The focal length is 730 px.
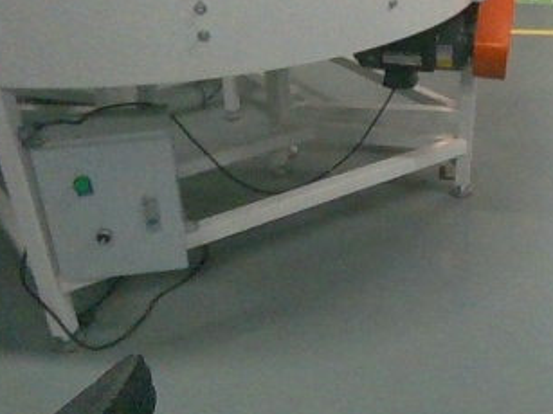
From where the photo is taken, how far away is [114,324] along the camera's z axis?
5.612ft

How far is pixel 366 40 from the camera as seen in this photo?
140.7 cm

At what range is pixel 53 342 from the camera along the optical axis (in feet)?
5.485

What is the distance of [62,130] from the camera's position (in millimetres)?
1466

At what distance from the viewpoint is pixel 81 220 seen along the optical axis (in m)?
1.500

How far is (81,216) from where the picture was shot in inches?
58.86

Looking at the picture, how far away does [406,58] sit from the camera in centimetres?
176.1
